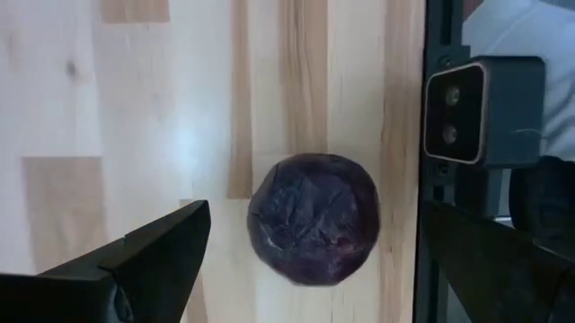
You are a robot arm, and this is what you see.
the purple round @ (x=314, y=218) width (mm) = 58
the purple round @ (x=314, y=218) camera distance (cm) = 12.0
